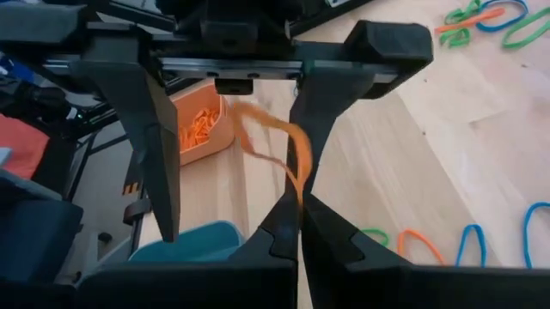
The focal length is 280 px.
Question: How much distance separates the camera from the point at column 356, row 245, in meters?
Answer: roughly 0.066 meters

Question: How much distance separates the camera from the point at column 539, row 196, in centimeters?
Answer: roughly 24.9 centimeters

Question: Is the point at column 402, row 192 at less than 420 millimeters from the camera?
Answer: yes

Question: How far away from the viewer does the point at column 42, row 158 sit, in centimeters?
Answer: roughly 200.8 centimeters

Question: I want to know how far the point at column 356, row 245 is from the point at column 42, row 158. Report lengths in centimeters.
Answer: roughly 259.6 centimeters

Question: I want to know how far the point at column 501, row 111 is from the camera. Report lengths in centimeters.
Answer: roughly 30.3 centimeters

